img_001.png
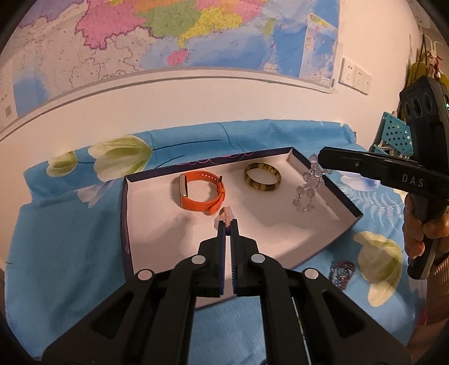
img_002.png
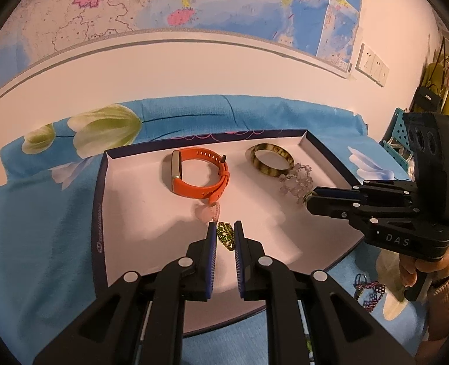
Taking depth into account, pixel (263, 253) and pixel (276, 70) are 32.1 centimetres apart.
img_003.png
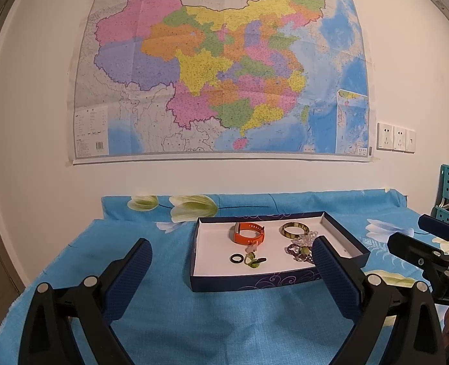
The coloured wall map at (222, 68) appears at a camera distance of 43.1 centimetres.
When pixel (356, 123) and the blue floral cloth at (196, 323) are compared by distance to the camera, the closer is the blue floral cloth at (196, 323).
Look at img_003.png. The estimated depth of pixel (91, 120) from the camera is 45.0 centimetres.
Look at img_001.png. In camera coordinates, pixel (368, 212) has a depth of 23.5 centimetres.
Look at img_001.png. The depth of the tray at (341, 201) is 22.6 centimetres.
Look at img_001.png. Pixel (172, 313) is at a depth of 4.5 centimetres.
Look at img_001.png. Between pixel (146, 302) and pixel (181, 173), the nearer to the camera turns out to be pixel (146, 302).
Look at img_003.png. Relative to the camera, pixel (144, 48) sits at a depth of 40.8 centimetres.
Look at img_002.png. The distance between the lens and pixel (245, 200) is 18.6 centimetres.
